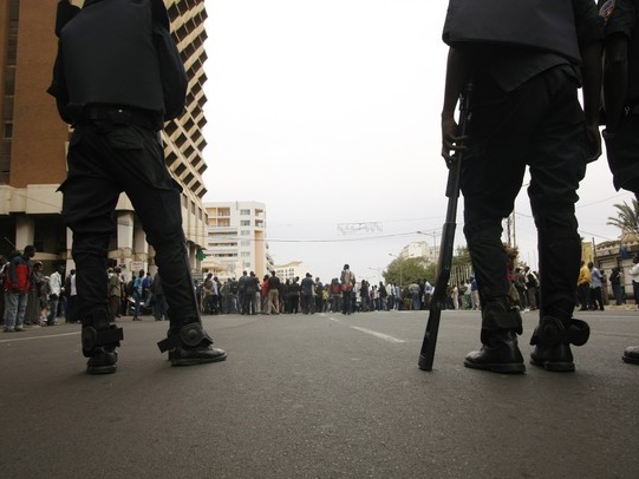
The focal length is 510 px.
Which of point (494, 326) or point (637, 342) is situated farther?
point (637, 342)

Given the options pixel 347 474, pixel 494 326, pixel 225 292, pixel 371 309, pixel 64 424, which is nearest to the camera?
pixel 347 474

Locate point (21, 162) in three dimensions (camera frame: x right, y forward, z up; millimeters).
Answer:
(-21321, 37214, 5544)

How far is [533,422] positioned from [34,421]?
5.28 ft

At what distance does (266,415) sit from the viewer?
5.57 feet

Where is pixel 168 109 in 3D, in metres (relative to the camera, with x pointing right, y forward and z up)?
(-0.97, 3.29, 0.83)

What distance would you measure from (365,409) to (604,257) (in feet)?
150

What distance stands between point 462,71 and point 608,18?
3.15ft

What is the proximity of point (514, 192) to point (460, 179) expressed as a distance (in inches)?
12.3

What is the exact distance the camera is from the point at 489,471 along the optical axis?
1.13 m

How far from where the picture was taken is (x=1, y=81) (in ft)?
126

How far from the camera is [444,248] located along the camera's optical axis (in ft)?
8.97

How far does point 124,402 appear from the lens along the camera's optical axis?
1.99 m

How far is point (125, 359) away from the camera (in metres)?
3.54

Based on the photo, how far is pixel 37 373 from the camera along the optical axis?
2949mm

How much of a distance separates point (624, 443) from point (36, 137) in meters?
42.7

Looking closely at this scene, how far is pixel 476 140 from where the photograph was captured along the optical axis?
2771 millimetres

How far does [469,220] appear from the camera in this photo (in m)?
2.84

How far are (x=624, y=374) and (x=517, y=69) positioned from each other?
5.02ft

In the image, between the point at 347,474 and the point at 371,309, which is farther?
the point at 371,309

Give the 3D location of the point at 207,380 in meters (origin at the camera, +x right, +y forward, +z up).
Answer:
(-0.52, 2.41, -0.66)

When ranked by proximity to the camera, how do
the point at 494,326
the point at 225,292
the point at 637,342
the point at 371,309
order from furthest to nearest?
the point at 371,309
the point at 225,292
the point at 637,342
the point at 494,326

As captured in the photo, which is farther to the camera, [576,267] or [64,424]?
[576,267]
